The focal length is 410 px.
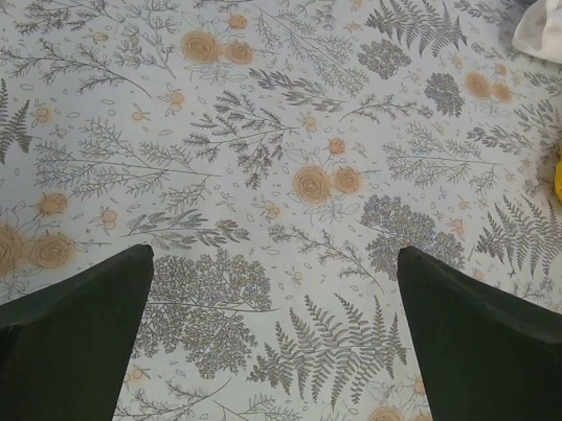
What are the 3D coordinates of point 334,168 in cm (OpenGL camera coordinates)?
(5.6, 4.4, -42.5)

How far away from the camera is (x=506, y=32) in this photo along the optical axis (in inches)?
22.50

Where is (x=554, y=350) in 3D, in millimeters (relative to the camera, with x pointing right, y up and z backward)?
(44, -22, -65)

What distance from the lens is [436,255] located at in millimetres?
436

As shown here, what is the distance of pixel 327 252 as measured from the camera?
39.8cm

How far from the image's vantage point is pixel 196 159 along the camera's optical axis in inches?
15.04

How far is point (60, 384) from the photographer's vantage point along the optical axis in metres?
0.089

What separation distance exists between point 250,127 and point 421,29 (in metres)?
0.285

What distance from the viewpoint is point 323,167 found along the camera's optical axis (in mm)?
422

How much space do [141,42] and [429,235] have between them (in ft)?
1.175

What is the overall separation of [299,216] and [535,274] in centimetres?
29.6

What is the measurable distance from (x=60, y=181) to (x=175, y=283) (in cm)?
13.0

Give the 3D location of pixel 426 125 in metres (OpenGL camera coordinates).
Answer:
(0.173, 0.101, -0.480)

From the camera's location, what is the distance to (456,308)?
3.94 inches

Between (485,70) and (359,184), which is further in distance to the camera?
(485,70)

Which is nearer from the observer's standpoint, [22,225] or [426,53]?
[22,225]

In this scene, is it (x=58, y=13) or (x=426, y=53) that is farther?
(x=426, y=53)

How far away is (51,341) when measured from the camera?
0.086 meters

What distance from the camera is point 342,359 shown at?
375mm

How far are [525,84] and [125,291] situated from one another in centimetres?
61.5

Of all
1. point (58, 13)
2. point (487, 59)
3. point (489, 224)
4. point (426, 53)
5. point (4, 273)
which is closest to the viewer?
point (4, 273)

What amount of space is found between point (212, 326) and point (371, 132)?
26.6 centimetres

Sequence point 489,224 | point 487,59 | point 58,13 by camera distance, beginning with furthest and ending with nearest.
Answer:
point 487,59
point 489,224
point 58,13
